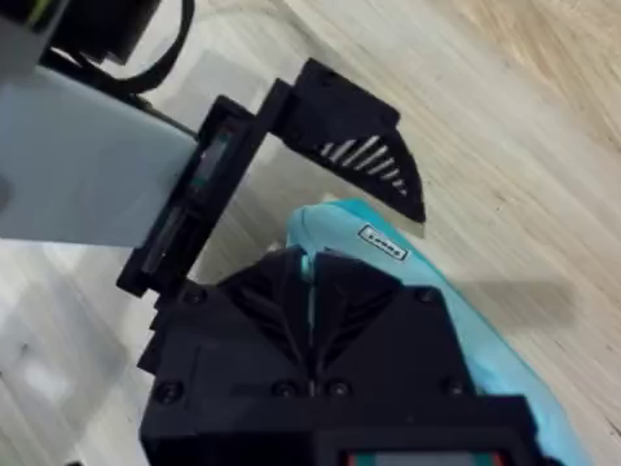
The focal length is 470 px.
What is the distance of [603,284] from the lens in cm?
32.1

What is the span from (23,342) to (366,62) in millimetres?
346

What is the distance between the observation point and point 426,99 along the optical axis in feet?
1.171

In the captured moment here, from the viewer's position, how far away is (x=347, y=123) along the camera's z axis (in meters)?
0.225

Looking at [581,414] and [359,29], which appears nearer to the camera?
[581,414]

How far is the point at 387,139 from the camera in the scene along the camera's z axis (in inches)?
9.19

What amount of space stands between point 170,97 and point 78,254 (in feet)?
0.479

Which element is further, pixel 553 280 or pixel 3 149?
pixel 553 280

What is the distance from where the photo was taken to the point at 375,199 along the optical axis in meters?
0.350

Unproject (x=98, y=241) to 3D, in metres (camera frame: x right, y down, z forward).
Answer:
(-0.084, 0.003, 0.188)

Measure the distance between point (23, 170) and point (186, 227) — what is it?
8.1 centimetres

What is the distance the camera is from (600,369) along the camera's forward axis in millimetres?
313

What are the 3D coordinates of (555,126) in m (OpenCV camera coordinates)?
(0.177, -0.077, 0.341)

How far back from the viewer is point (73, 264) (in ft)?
1.228

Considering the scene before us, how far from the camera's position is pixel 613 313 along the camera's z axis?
317 mm

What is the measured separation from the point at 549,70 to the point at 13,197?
13.89 inches

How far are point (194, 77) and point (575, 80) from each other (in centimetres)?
29.1

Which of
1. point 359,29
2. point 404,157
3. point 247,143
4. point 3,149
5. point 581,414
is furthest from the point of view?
point 359,29

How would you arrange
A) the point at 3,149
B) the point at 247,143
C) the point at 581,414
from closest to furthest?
the point at 3,149 → the point at 247,143 → the point at 581,414

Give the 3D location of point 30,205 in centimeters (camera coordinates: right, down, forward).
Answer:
(-9.1, -0.9, 15.2)

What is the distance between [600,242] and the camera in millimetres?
325

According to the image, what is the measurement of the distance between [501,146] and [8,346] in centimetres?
40.6

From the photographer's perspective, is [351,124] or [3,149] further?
[351,124]
